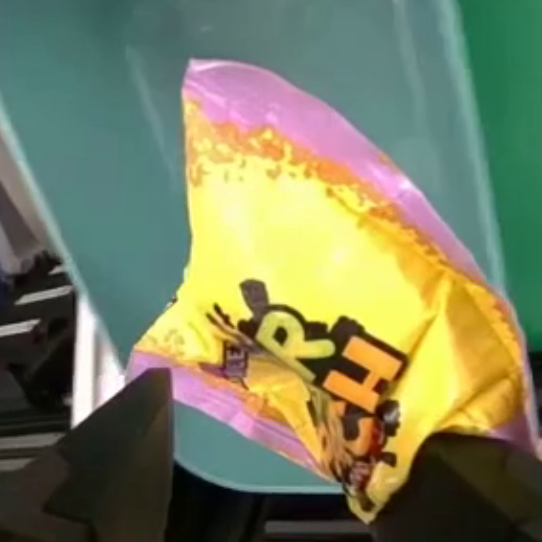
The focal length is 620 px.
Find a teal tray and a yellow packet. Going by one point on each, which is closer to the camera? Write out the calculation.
Teal tray: pixel (102, 14), depth: about 18.3 cm
Yellow packet: pixel (336, 339), depth: about 9.0 cm
Depths: 9.0 < 18.3
Answer: yellow packet
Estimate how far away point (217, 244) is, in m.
0.096
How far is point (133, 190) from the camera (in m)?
0.201
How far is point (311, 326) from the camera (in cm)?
9.1
